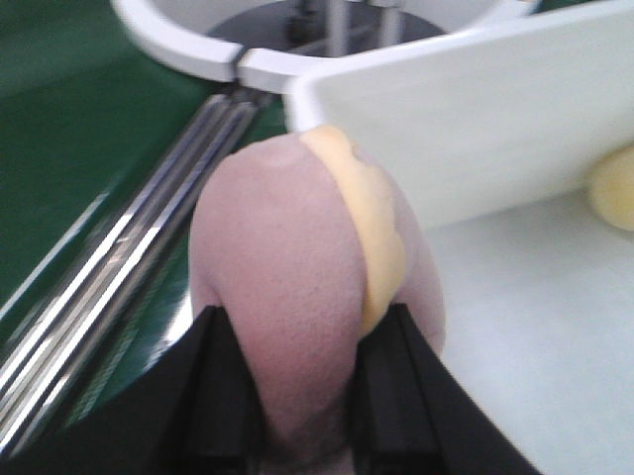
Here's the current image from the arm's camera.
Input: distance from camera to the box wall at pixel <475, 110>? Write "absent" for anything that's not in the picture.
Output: 0.310 m
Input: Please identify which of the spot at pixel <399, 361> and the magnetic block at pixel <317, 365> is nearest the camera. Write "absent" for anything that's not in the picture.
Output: absent
